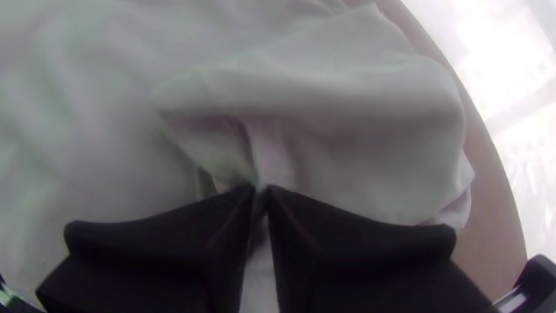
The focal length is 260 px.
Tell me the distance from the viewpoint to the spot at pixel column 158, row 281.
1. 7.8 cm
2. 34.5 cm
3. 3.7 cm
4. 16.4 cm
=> 3.
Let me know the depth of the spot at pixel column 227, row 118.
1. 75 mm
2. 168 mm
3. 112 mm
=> 3.
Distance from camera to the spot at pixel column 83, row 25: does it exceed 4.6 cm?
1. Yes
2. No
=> 1.
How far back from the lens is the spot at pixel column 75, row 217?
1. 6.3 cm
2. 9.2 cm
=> 2.
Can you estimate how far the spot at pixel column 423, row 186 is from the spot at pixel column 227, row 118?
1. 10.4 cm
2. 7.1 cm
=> 1.
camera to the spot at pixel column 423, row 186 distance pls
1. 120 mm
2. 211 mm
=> 1.
